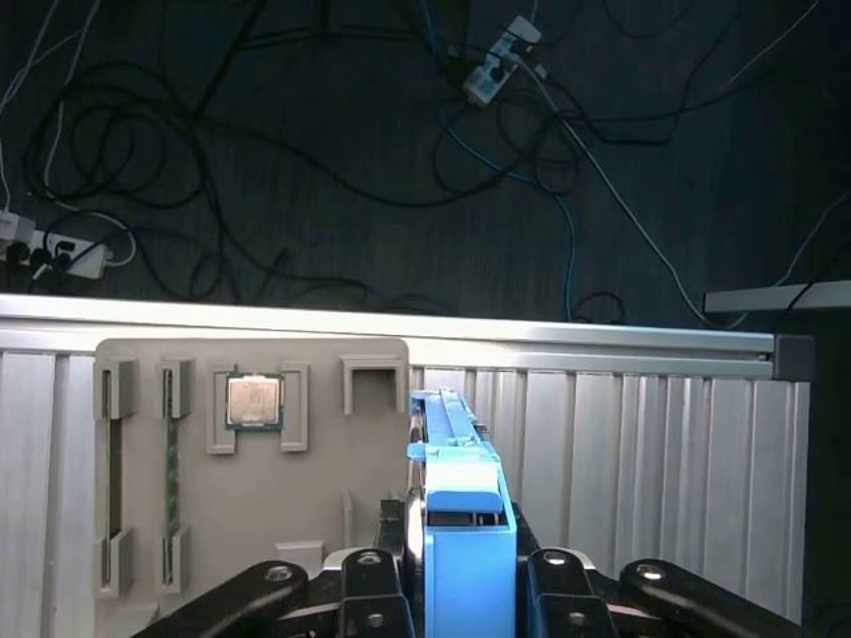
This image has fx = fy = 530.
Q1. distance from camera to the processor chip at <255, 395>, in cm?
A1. 35 cm

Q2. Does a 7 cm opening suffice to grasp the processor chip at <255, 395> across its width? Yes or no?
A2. yes

